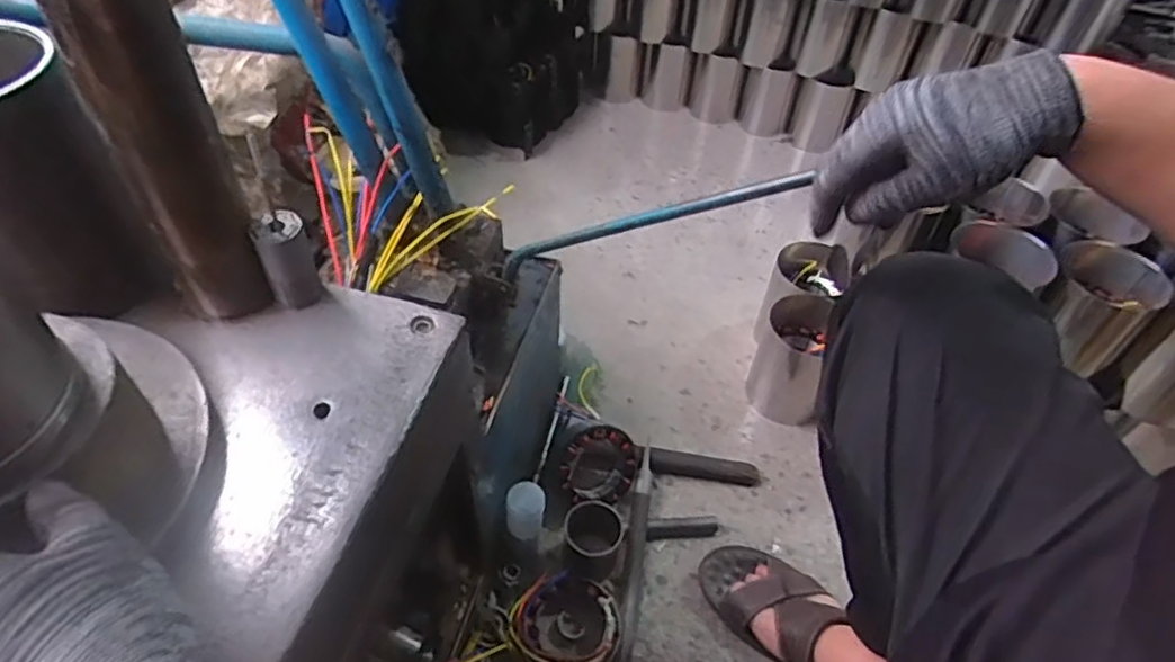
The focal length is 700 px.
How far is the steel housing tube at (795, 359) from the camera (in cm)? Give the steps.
Edge pixels: (801, 293), (781, 424)
Actual span: about 19.9 cm
Apparent span = sqrt((801 - 781)^2 + (424 - 293)^2) = 133 px
Depth = focal length * actual span / apparent span = 700 * 19.9 / 133 = 104.7 cm
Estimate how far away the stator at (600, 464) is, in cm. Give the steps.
Edge pixels: (560, 464), (641, 464)
Actual span: about 10.6 cm
Apparent span = 641 - 560 = 81 px
Depth = focal length * actual span / apparent span = 700 * 10.6 / 81 = 91.6 cm
